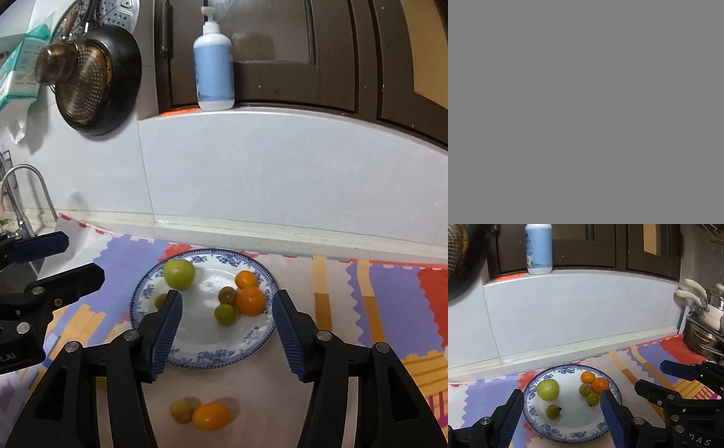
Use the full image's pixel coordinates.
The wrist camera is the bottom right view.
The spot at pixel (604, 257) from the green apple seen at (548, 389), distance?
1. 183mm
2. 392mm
2. 392mm
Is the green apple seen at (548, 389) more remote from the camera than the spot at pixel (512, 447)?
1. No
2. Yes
2. Yes
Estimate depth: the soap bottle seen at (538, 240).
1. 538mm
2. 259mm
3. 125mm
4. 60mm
2. 259mm
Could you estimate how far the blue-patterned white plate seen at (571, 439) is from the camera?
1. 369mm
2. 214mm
2. 214mm
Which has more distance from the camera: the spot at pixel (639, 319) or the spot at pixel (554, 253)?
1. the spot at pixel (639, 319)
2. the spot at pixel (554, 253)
1. the spot at pixel (639, 319)
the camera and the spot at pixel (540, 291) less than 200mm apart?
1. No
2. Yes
1. No
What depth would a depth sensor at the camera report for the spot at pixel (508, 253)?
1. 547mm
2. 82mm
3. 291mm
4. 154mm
3. 291mm
